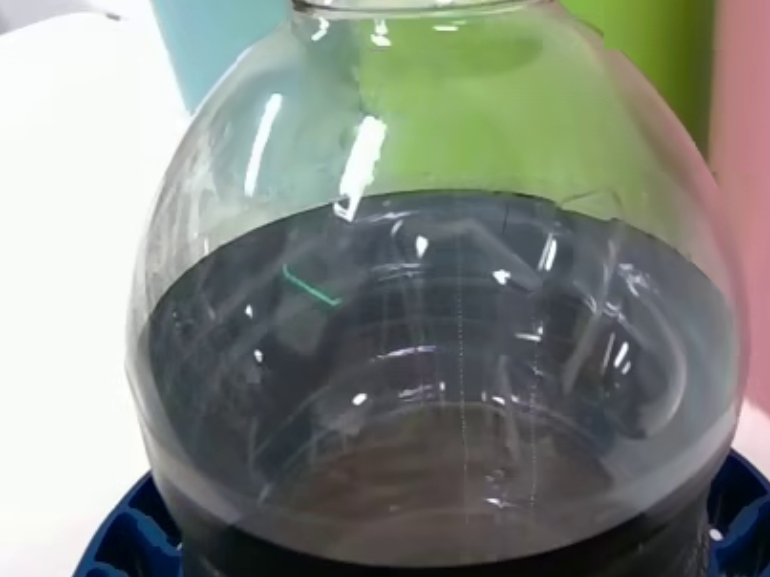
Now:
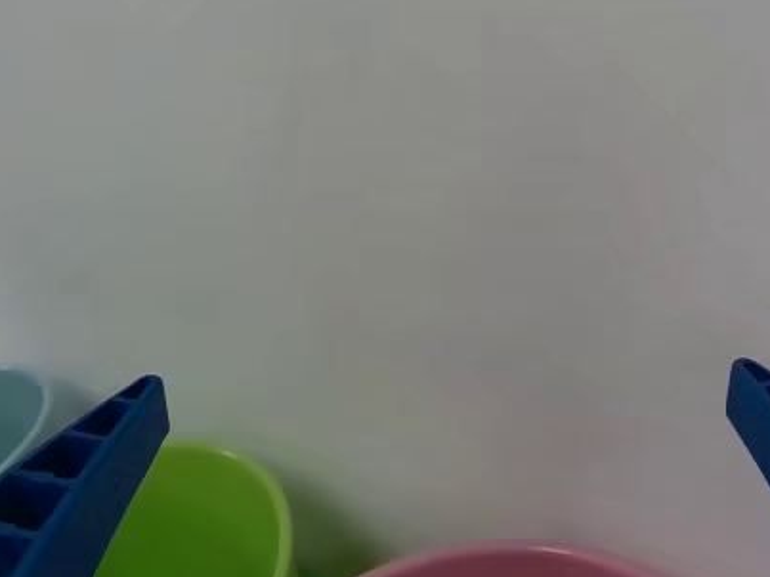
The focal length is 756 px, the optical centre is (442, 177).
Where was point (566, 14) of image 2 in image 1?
out of view
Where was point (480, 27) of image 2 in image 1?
out of view
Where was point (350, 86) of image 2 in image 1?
out of view
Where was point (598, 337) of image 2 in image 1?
out of view
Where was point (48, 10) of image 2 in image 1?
out of view
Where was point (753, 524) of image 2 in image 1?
out of view
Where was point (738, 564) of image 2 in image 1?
out of view
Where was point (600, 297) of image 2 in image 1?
out of view
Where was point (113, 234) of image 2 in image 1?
out of view
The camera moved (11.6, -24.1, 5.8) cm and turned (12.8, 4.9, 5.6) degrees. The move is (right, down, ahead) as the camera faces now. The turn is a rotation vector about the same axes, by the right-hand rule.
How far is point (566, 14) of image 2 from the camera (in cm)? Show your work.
Same point in image 1: out of view, so can't triangulate
Estimated depth ≈ 19.5 cm
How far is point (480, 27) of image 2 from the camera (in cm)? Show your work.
Same point in image 1: out of view, so can't triangulate
Estimated depth ≈ 20.9 cm
